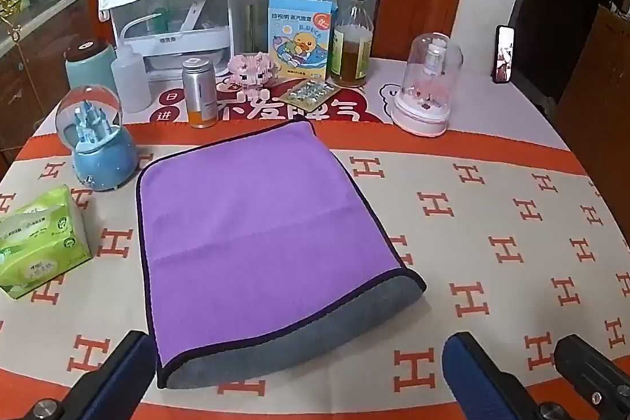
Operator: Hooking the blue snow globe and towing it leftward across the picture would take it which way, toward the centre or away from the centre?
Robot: away from the centre
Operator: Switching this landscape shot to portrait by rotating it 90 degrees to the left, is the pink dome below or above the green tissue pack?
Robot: above
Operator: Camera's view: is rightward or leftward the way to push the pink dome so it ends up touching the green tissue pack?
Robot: leftward
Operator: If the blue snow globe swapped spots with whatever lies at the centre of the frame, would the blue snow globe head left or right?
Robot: right
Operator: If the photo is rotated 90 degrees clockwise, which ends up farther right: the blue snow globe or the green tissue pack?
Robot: the blue snow globe
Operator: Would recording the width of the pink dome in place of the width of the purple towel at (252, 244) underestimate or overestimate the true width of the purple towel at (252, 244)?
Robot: underestimate
